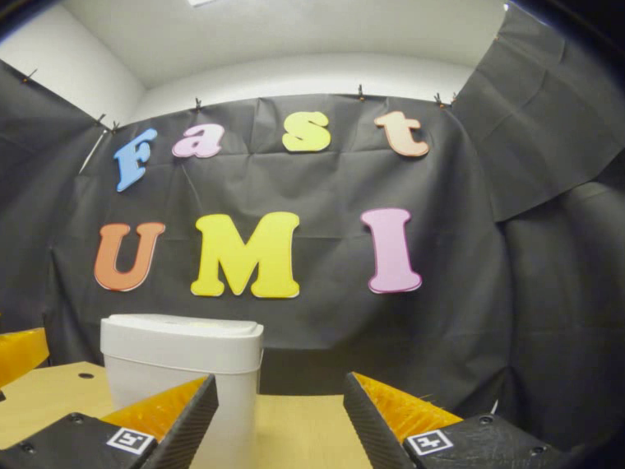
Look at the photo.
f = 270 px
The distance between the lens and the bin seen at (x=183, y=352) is 22.5 cm.
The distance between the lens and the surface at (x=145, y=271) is 79.1 cm.
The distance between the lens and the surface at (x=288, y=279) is 78.9 cm.
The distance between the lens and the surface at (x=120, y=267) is 79.2 cm.
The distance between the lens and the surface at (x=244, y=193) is 90.5 cm.
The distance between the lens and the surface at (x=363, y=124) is 100.1 cm.
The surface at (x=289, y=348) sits 70.8 cm from the camera.
